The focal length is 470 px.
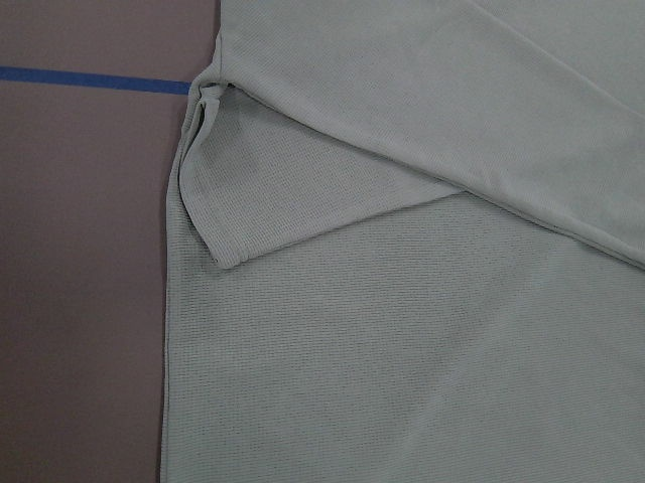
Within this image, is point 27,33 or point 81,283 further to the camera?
point 27,33

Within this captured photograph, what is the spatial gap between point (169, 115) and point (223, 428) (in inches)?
8.41

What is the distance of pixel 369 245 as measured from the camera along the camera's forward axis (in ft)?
1.106

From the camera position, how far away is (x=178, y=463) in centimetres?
28.3

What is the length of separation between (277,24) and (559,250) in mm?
279

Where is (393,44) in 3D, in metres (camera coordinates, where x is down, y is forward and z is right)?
(-0.159, 0.373, 0.056)

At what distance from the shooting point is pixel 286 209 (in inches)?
12.92

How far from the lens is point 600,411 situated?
1.134 ft

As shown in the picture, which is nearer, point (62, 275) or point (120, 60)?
point (62, 275)

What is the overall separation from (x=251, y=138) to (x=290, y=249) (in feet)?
0.279

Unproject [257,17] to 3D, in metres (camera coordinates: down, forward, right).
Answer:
(-0.172, 0.355, -0.050)

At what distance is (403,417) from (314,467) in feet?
0.221

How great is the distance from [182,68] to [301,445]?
272mm

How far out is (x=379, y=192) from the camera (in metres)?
0.345

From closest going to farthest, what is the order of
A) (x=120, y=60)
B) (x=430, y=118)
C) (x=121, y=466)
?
(x=121, y=466) → (x=120, y=60) → (x=430, y=118)

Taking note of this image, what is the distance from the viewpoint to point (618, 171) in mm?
390

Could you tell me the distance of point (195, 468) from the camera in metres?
0.284

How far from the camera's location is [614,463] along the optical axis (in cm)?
33.9

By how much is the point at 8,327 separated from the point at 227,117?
194mm

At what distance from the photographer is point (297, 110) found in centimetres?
34.4

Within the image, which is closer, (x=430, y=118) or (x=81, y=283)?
(x=81, y=283)

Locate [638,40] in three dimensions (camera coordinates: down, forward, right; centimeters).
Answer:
(-18.6, 42.4, 28.8)

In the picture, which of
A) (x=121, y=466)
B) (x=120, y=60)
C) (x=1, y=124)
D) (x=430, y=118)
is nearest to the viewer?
(x=121, y=466)
